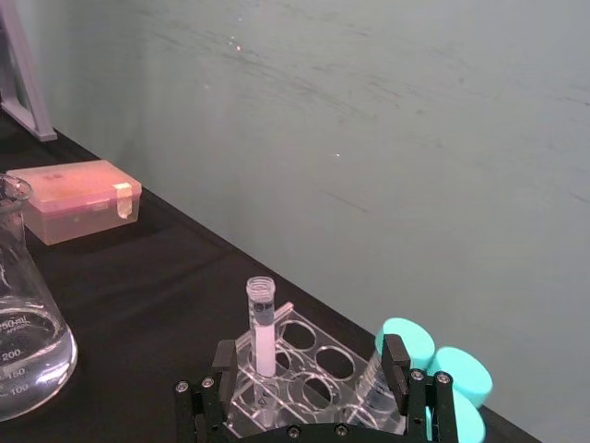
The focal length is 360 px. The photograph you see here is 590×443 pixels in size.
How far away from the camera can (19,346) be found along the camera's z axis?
0.221m

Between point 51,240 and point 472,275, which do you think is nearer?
point 51,240

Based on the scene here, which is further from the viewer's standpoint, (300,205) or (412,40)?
(300,205)

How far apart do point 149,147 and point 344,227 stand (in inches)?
25.01

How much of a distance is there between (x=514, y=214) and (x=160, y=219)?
0.555 m

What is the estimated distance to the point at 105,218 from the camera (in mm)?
427

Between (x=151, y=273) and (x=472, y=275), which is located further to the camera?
(x=472, y=275)

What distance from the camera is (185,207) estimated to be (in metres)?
1.046

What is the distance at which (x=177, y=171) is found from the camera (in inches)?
40.14

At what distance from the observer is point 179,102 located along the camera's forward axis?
93.9 centimetres

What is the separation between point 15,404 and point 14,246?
0.345 ft

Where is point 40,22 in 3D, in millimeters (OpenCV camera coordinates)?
(-827, -650, 1173)

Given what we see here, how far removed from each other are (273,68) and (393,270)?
49.5cm

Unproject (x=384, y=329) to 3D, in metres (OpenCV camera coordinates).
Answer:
(0.057, 0.067, 0.226)

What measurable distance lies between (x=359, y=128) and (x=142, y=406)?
1.946 ft

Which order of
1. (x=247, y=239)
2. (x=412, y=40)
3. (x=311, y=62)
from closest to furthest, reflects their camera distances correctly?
(x=412, y=40)
(x=311, y=62)
(x=247, y=239)

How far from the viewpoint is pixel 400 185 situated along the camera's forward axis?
0.693 meters

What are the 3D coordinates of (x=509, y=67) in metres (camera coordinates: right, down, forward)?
(0.326, -0.234, 0.545)

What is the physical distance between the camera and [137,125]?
1.053 metres

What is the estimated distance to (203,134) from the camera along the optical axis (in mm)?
924

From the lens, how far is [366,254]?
0.777 metres

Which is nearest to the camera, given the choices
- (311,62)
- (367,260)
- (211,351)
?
(211,351)

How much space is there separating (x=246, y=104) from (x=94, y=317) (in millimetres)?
622
